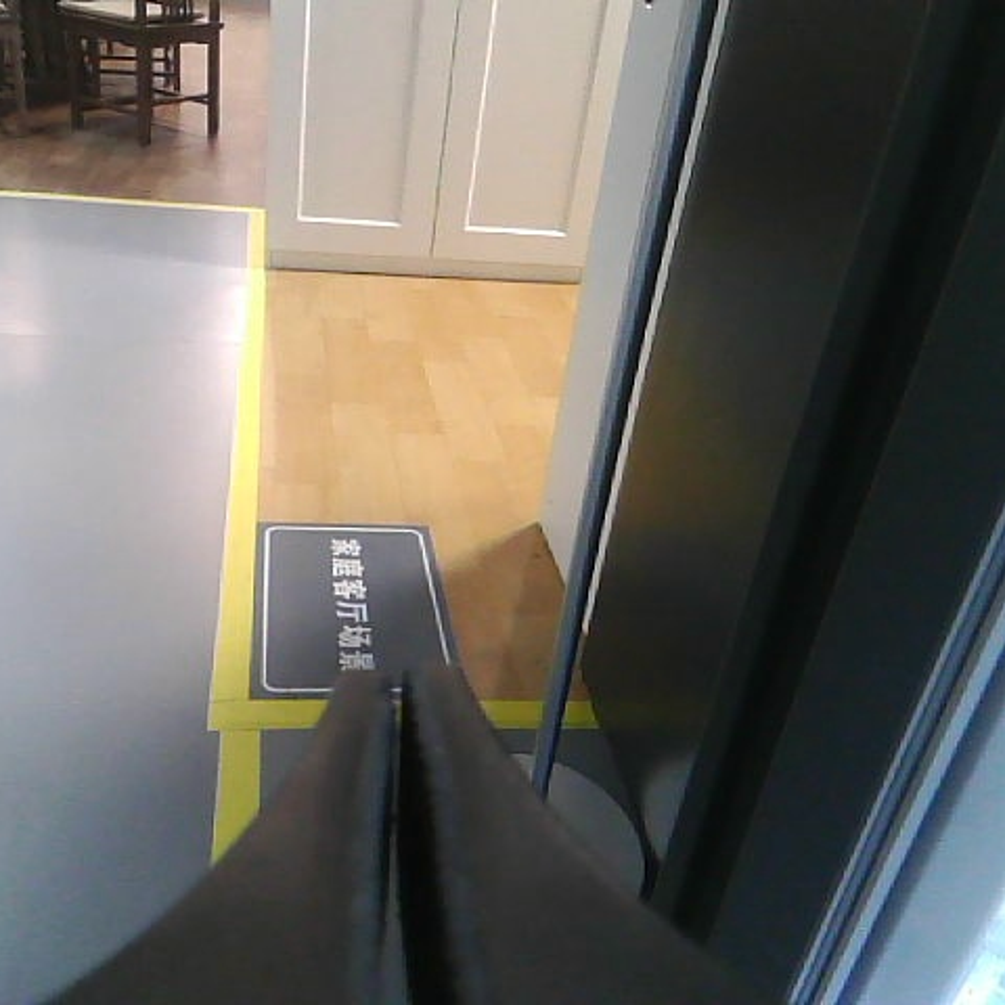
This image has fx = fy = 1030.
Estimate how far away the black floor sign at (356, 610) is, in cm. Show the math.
Real span ≈ 30.3 cm
Opposite edges: (256, 610), (444, 610)
Span in pixels = 444 - 256 = 188 px
Distance = focal length · real span / span in pixels = 1030 · 30.3 / 188 = 166.0 cm
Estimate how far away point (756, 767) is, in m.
0.397
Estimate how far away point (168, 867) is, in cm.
121.6
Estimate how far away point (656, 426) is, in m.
1.251
